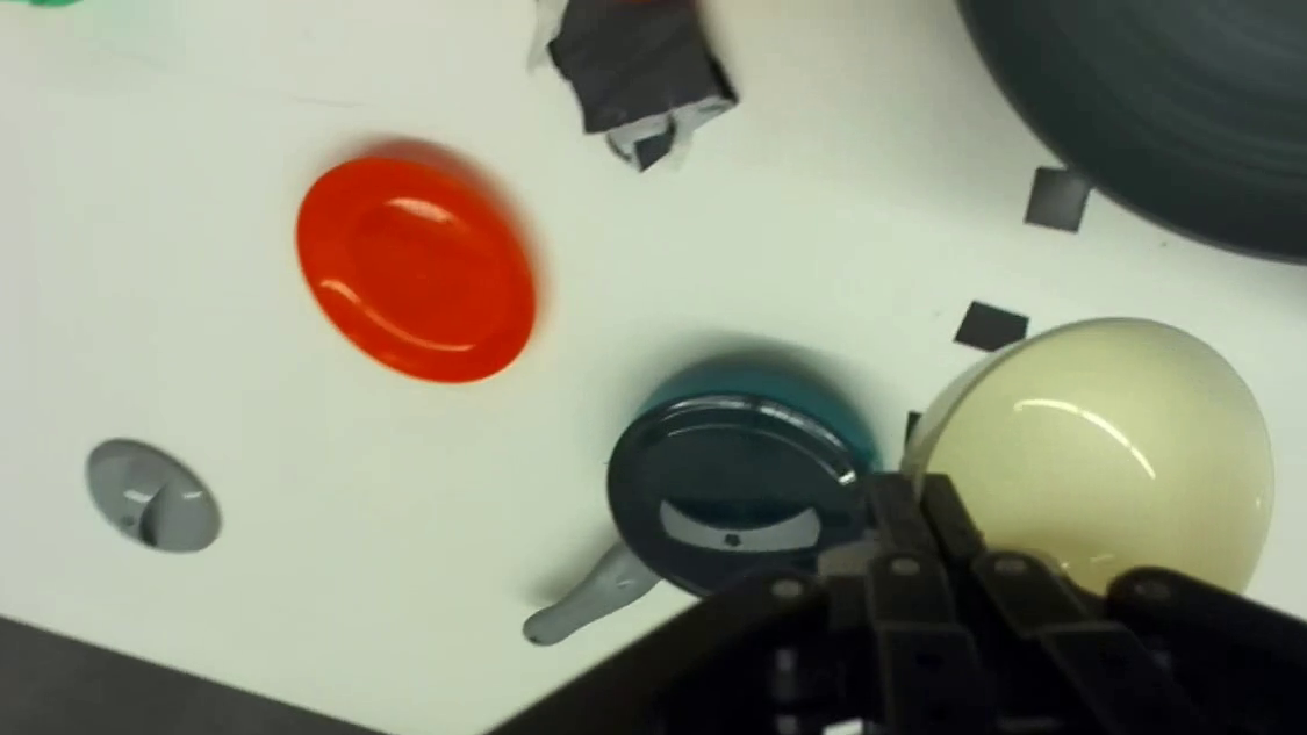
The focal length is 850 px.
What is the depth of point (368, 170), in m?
0.31
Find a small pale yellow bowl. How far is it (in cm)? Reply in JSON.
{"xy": [1120, 437], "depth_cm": 18.3}
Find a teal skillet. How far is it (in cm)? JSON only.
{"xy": [744, 488], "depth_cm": 33.7}
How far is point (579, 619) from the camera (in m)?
0.43
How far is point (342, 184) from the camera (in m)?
0.32
